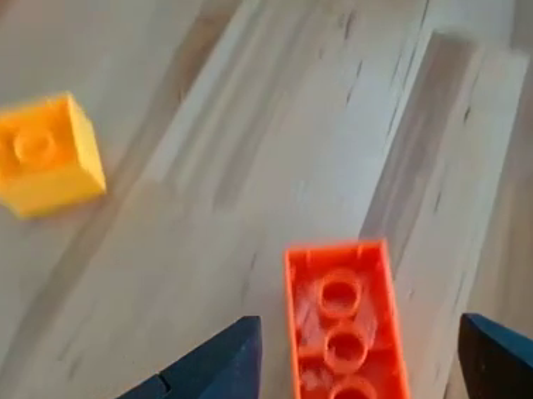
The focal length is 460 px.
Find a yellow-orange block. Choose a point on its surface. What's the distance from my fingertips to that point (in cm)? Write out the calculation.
Where the fingertips would meet: at (363, 333), depth ≈ 10.9 cm
Yellow-orange block: at (38, 143), depth ≈ 15.8 cm
Ahead = object depth − fingertip depth = 15.8 − 10.9 = 4.9 cm
Right of the fingertips ≈ -10.8 cm
Down from the fingertips ≈ -5.8 cm
Distance = √(ahead² + right² + down²) = √(4.9² + (-10.8)² + (-5.8)²) = 13.2 cm
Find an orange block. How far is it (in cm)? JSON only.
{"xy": [351, 394], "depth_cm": 13.1}
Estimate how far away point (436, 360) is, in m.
0.15
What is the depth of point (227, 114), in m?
0.18
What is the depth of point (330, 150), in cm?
18.0
